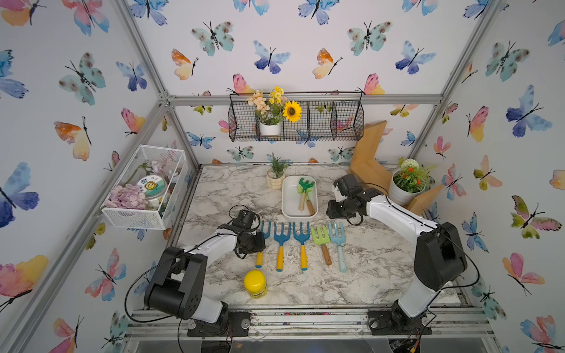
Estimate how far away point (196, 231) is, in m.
0.99
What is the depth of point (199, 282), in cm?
46.1
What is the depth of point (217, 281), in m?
0.85
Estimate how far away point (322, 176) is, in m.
1.19
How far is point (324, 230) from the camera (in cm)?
98.4
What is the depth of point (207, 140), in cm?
114.9
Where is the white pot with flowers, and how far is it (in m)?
(270, 111), 0.880 m
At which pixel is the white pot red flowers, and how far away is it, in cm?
(411, 178), 83.7 cm
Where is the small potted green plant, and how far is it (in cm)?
(275, 175), 112.2 cm
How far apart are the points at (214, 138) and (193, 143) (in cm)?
11.8
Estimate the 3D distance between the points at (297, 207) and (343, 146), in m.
0.43
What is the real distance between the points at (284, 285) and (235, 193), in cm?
50.7
